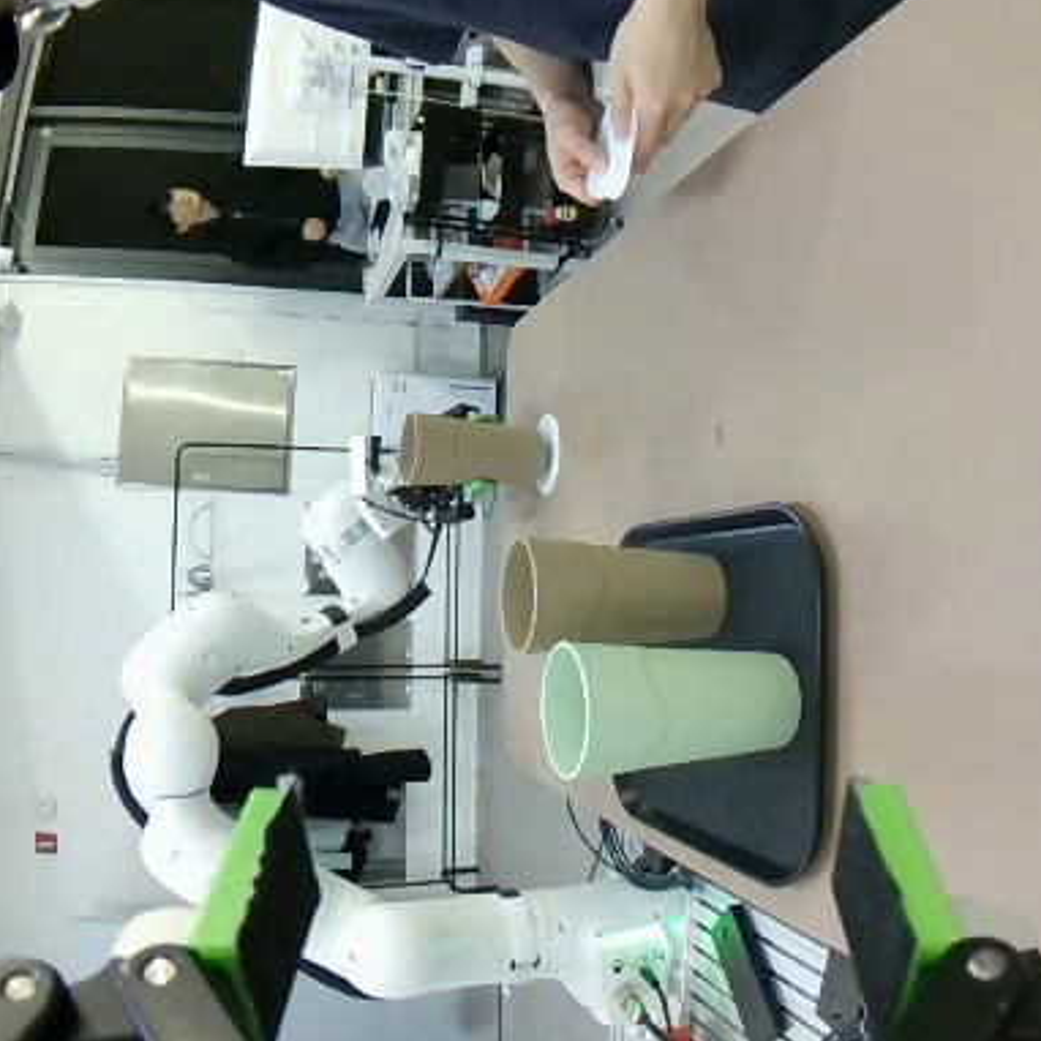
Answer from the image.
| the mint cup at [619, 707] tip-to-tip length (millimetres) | 172 |
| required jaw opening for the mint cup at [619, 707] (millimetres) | 73 |
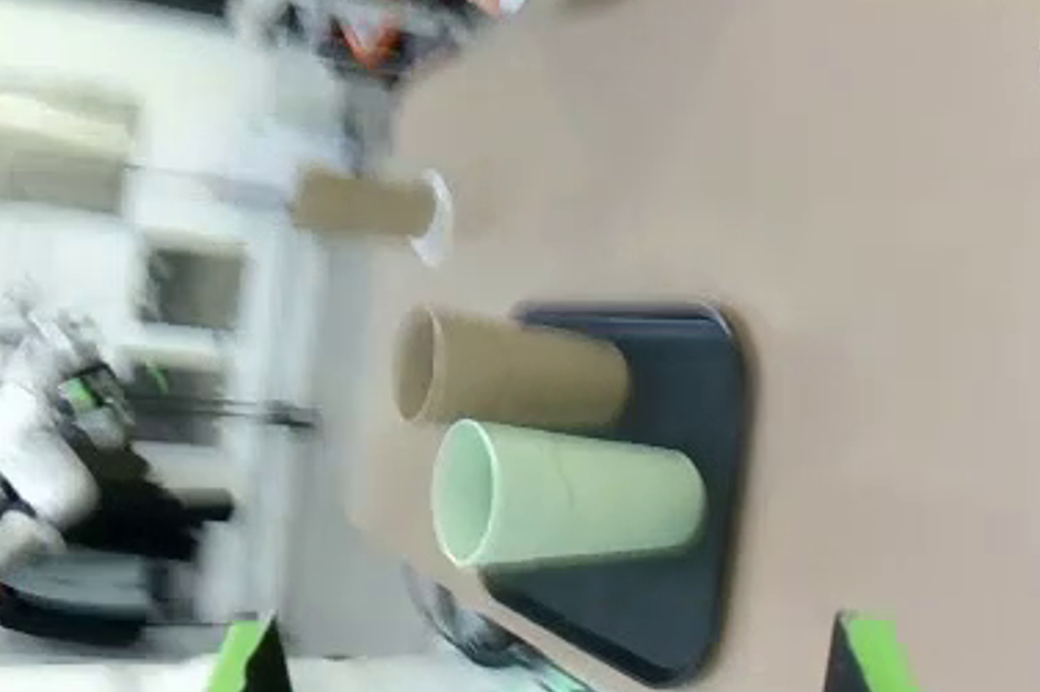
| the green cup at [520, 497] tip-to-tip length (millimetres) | 177 |
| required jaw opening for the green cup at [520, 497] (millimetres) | 76 |
